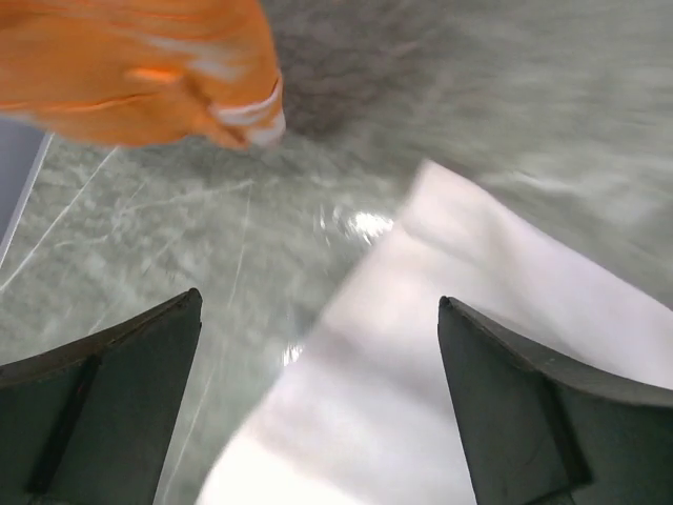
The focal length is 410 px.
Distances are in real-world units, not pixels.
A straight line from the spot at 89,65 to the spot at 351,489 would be 8 inches long.
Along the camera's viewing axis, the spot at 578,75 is 7 inches out.
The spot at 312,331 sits 8 inches from the camera.
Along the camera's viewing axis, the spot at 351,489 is 8 inches out.
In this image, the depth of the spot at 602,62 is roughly 7 inches.
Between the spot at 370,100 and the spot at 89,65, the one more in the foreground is the spot at 89,65.
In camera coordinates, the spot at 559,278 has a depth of 7 inches.
